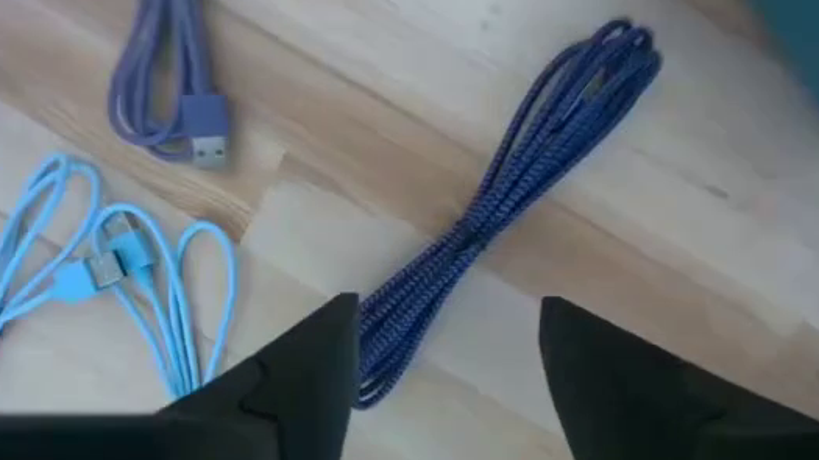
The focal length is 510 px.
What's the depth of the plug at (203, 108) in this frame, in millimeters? The camera is 182 millimeters from the plug at (203, 108).
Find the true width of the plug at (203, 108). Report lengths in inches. It's about 0.6 inches across.
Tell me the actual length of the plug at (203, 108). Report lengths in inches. I'd guess 1.0 inches.
